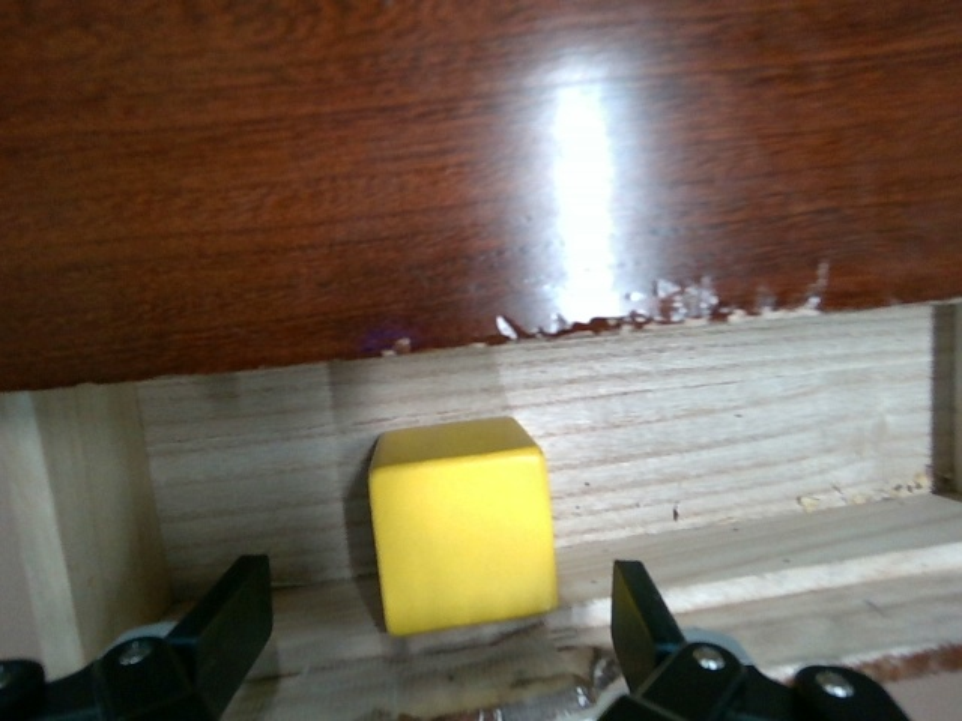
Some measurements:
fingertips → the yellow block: 2.7 cm
